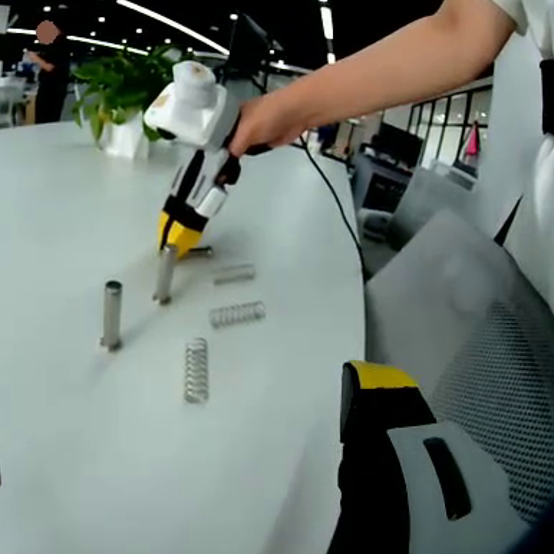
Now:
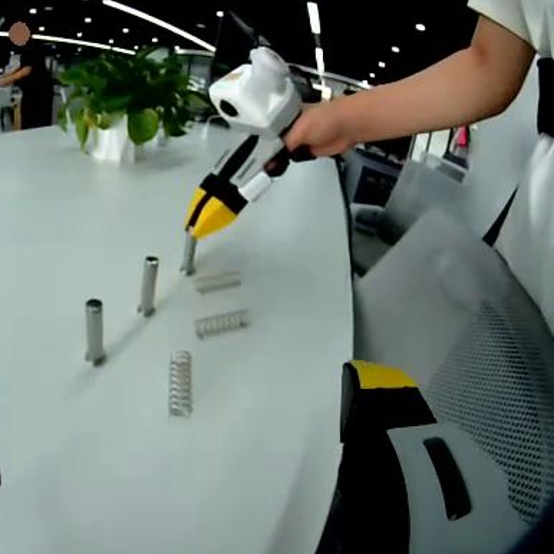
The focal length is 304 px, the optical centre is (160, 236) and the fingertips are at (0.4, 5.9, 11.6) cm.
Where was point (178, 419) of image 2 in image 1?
[193, 405]
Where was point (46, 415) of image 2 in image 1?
[57, 401]
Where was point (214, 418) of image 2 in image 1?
[227, 406]
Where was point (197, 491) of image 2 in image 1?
[210, 480]
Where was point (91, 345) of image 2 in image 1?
[107, 330]
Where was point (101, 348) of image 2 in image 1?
[117, 333]
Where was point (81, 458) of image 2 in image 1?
[92, 445]
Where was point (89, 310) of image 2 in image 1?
[108, 292]
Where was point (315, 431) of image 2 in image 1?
[317, 423]
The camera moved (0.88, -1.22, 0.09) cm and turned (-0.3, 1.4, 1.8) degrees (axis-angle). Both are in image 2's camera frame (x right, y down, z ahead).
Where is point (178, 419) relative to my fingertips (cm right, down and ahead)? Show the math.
Match in image 1: (193, 405)
Lens distortion: too large to triangulate
Depth ≈ 18.1 cm
Right of the camera ≈ 1.2 cm
Down from the camera ≈ 12.5 cm
Offset = (right, down, depth) - fingertips = (1.2, 12.5, 18.1) - (0.4, 5.9, 11.6) = (0.8, 6.6, 6.5) cm
Is that point where the fingertips would close? no
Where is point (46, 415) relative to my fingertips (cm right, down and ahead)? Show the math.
Match in image 1: (57, 401)
Lens distortion: too large to triangulate
Depth ≈ 16.8 cm
Right of the camera ≈ -7.7 cm
Down from the camera ≈ 12.0 cm
Offset = (right, down, depth) - fingertips = (-7.7, 12.0, 16.8) - (0.4, 5.9, 11.6) = (-8.1, 6.1, 5.2) cm
Is that point where the fingertips would close? no
